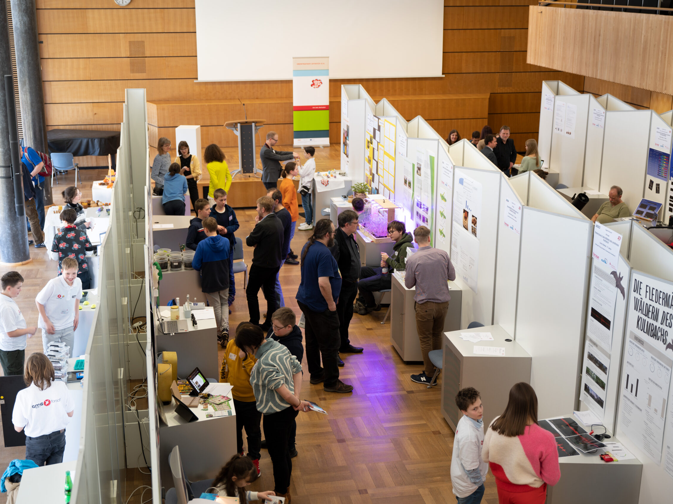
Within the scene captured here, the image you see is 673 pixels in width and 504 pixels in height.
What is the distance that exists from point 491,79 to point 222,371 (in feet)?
45.1

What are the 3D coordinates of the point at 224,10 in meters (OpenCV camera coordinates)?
(-2.54, -5.48, 15.26)

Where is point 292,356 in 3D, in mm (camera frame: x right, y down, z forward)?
(-301, 705, 4569)

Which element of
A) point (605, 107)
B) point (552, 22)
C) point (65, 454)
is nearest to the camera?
point (65, 454)

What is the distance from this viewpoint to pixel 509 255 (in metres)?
5.82

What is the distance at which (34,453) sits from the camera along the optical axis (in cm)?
460

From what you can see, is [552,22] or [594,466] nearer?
[594,466]

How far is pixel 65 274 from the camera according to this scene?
6012 mm

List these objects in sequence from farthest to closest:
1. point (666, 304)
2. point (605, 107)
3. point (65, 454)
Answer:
point (605, 107), point (65, 454), point (666, 304)

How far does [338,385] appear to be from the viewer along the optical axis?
6.28m

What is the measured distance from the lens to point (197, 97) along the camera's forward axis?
15.7 m

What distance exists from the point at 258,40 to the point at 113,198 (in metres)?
10.8

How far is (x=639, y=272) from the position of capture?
13.5 ft

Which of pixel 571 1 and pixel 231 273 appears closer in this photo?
pixel 231 273

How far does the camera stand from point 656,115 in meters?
8.68

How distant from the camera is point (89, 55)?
599 inches

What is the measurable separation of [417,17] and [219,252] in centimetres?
1126

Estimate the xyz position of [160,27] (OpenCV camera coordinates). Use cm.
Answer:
(-399, -509, 1526)

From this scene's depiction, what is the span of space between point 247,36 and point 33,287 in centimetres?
871

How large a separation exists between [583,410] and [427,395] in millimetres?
1726

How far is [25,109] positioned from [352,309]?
909 cm

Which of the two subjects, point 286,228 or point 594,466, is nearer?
point 594,466

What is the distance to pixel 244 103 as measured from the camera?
49.4 feet
